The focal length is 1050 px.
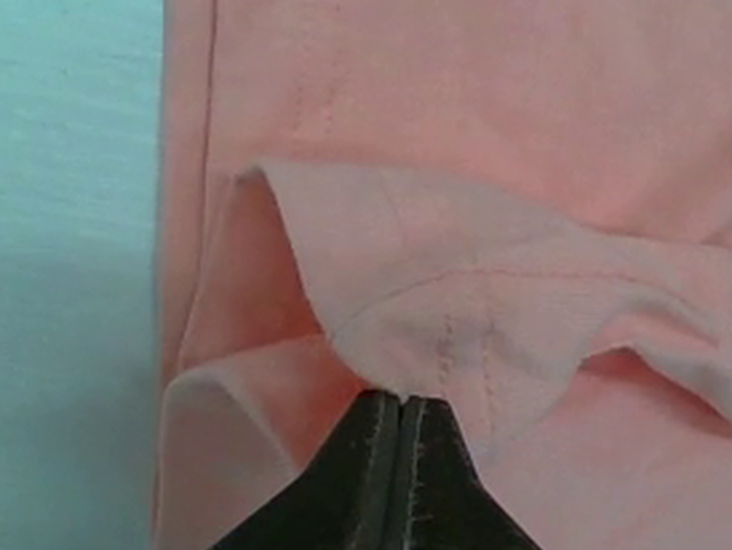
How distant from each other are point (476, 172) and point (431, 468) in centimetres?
11.4

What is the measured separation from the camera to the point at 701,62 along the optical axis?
217mm

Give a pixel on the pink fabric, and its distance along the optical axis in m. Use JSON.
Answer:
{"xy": [463, 332], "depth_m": 0.207}

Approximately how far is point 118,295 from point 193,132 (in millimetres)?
36

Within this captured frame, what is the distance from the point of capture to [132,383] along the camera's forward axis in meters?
0.22

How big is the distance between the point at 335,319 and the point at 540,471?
66 mm

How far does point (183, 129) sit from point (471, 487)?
121 millimetres

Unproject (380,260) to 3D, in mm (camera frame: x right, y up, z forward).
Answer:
(3, 3, 206)

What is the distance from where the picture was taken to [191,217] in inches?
8.30

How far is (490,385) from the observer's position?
21.4 cm

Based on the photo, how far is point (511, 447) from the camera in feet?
0.76

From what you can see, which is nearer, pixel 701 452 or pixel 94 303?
pixel 94 303

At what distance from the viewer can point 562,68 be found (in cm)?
21.3

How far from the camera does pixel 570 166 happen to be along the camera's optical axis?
0.22m

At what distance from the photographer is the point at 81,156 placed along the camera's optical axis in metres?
0.20

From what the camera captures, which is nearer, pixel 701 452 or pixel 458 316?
pixel 458 316

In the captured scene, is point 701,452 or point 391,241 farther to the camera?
point 701,452

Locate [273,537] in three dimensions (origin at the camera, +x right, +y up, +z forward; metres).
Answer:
(-0.008, -0.023, 0.092)
